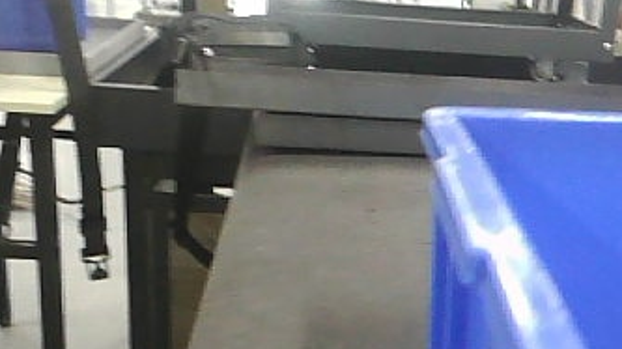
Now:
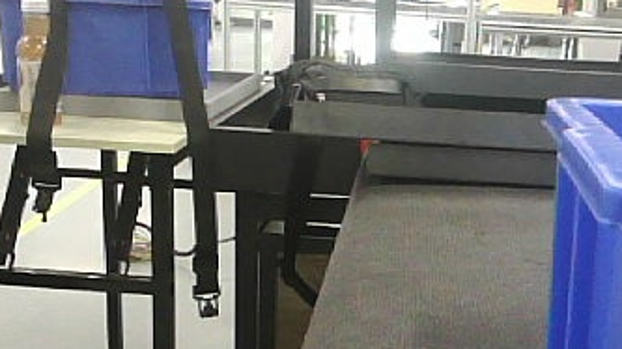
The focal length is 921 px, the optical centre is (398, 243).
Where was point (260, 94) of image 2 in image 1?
[144, 43]
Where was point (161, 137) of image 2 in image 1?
[39, 95]
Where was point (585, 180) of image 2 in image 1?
[452, 224]
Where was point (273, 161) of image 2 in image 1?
[160, 119]
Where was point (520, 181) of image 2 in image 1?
[409, 150]
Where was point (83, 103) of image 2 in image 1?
out of view
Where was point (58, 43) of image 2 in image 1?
out of view
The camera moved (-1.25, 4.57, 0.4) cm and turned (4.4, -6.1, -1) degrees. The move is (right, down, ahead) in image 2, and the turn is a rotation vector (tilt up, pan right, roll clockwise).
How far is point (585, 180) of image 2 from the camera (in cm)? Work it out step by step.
Same point in image 1: (452, 224)
Lens distortion: small
Corrected for the turn = (452, 224) rotated by (-4.4, 6.1, 1) degrees = (551, 297)
Shift in y = 297 - 180 = 117 px
Pixels from centre = 297 - 243 = 54 px
Depth = (focal length × move down - pixels from centre × move ahead) / shift = (921 × 4.57 - 54 × 0.4) / 117 = (4208.97 - 21.6) / 117 = 4187.37 / 117 = 35.8 cm
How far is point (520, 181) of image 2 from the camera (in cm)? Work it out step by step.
Same point in image 1: (409, 150)
Lens distortion: small
Corrected for the turn = (409, 150) rotated by (-4.4, 6.1, 1) degrees = (508, 222)
Shift in y = 222 - 181 = 41 px
Pixels from centre = 222 - 243 = -21 px
Depth = (focal length × move down - pixels from centre × move ahead) / shift = (921 × 4.57 - (-21) × 0.4) / 41 = (4208.97 - (-8.4)) / 41 = 4217.37 / 41 = 102.9 cm
